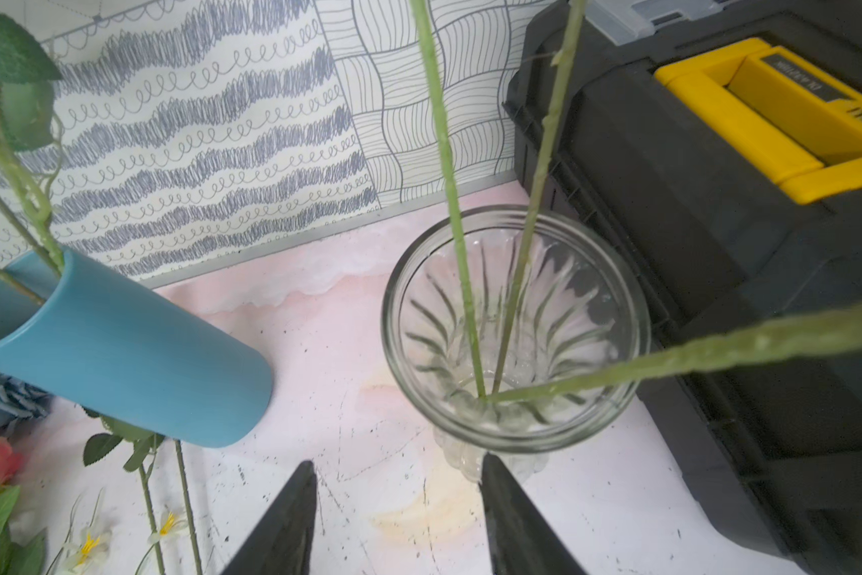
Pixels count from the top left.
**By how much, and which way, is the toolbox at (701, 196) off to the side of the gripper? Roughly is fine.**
7 inches right

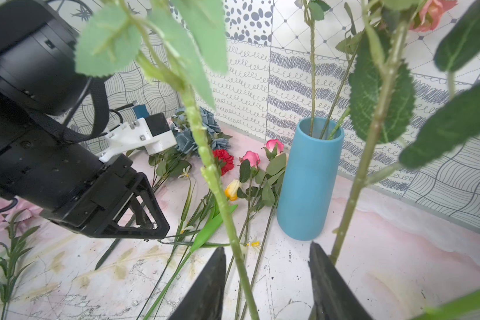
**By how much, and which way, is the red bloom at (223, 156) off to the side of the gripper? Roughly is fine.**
4 inches left

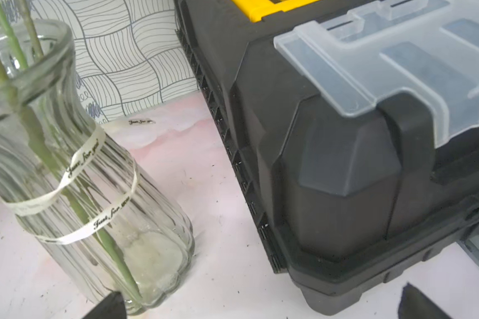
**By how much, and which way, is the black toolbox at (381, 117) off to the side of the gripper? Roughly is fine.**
2 inches right

